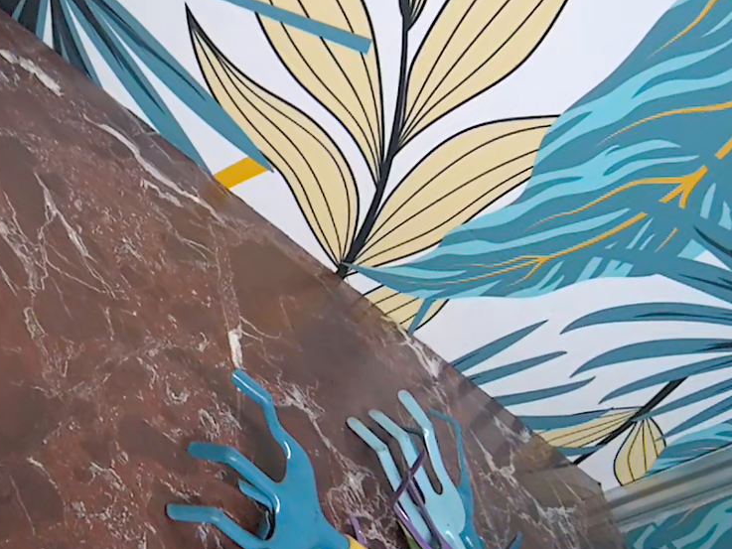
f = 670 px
Input: Is distance camera to the spot at (326, 307) smaller than 45 centimeters? Reply YES or NO.
Output: NO
Input: The spot at (421, 175) and the spot at (589, 343): which one is nearer to the camera?
Output: the spot at (421, 175)
Input: Which one is more in the foreground, the spot at (551, 274) or the spot at (279, 310)?
Output: the spot at (279, 310)
Input: In three-dimensional space, how far apart are the spot at (237, 58) and the spot at (589, 343) (centimeters)?
Output: roughly 46.4 centimeters
Input: How far are the spot at (201, 368) and the spot at (421, 175) from each other (centimeters)?
Output: roughly 26.7 centimeters
Input: the depth at the spot at (237, 58) (centimeters)?
Output: roughly 48.1 centimeters
Input: What distance is the spot at (201, 368) from the camera at (centimeters)?
Output: roughly 39.1 centimeters
